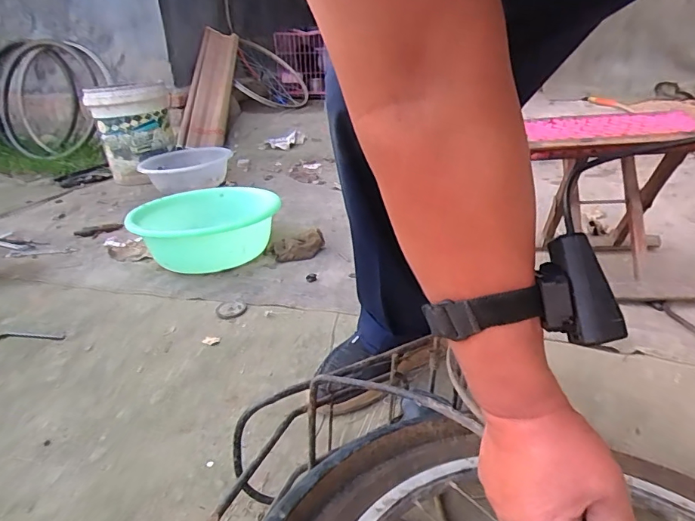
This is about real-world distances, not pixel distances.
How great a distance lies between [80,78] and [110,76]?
0.392 feet

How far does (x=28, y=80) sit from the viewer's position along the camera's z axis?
1.81 metres

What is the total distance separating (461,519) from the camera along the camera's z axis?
48.6cm

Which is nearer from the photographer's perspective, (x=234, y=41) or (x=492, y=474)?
(x=492, y=474)

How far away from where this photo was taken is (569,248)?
0.944 feet

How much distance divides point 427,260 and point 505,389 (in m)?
0.10

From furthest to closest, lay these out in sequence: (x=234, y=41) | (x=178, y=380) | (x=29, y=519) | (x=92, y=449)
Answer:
(x=234, y=41)
(x=178, y=380)
(x=92, y=449)
(x=29, y=519)

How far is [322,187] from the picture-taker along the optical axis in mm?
1604

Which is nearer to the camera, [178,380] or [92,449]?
[92,449]

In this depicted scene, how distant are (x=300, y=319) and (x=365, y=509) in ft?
1.60

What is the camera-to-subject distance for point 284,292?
96.3 cm

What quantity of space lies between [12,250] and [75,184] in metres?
0.69

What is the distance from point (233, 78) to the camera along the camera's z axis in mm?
2286

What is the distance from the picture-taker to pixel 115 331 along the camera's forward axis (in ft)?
2.81

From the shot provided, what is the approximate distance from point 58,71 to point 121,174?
0.54m

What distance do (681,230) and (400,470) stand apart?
0.99 m

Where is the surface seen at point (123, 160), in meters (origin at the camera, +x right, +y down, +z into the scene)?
(-0.812, -0.363, 1.692)

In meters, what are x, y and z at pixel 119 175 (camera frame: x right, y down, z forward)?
(-0.869, -0.324, 1.780)

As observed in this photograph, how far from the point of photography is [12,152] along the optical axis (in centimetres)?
198.0

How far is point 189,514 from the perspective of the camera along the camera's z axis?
51.4 centimetres

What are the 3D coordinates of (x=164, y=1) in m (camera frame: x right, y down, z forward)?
(-0.728, -1.028, 1.854)

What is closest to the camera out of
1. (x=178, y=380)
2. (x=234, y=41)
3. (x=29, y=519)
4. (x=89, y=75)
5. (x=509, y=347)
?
(x=509, y=347)

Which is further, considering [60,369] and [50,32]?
[50,32]
